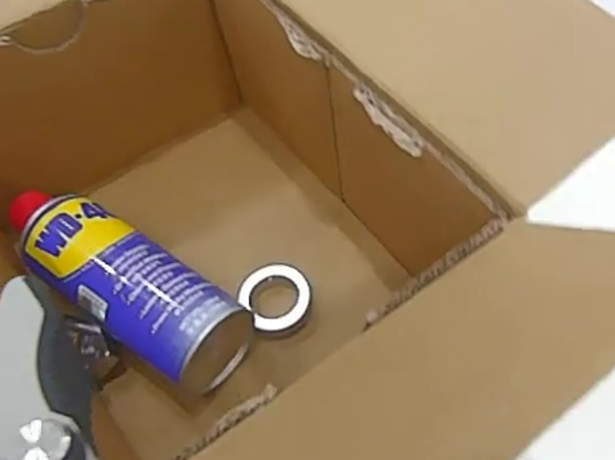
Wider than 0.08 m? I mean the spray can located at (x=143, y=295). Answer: no
